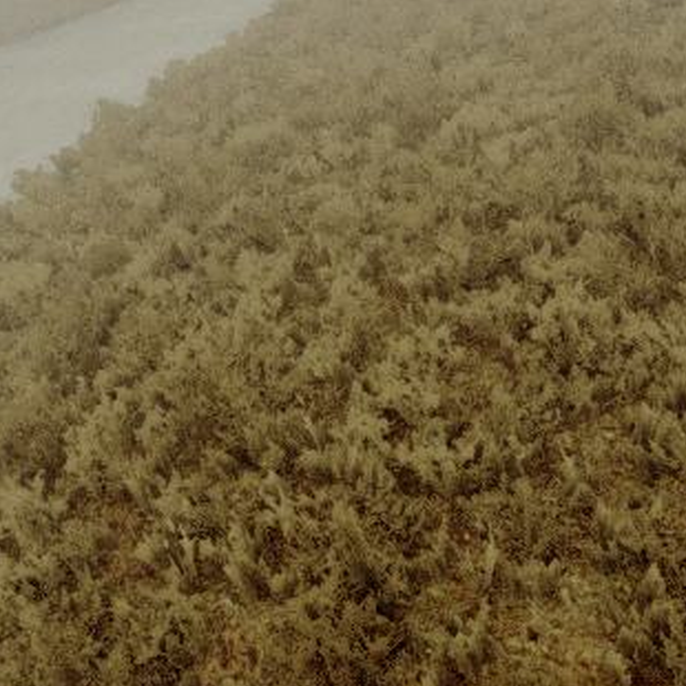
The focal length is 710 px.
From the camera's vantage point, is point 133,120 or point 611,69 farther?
point 133,120

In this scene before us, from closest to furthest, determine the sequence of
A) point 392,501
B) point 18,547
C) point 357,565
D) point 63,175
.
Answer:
point 357,565, point 392,501, point 18,547, point 63,175

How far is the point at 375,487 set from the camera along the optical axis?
501 cm

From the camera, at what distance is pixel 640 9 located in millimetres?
9546

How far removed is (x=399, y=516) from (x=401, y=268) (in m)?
2.68

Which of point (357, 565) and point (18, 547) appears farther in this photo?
point (18, 547)

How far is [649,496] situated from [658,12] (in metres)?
8.18

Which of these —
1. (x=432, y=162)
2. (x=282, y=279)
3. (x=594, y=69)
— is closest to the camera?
(x=282, y=279)

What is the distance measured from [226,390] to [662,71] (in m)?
6.38

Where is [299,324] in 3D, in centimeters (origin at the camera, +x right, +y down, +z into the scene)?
(-42, -23, 682)

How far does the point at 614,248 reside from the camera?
5.61 metres

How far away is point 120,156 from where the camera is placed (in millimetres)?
10963

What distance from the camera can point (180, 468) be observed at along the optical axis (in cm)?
582

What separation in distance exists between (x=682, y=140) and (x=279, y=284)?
4.28 m

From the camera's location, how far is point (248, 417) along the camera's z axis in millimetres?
5460

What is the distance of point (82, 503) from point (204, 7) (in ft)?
64.7

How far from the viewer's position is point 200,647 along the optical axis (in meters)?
4.62

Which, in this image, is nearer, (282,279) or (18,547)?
(18,547)

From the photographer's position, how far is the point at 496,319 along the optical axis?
19.1 ft

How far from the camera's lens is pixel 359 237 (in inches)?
282

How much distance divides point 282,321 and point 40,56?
20.3 metres

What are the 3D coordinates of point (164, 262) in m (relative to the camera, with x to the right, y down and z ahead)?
(-2.12, -1.00, 8.35)

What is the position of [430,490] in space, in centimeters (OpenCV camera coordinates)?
(59, 94, 507)
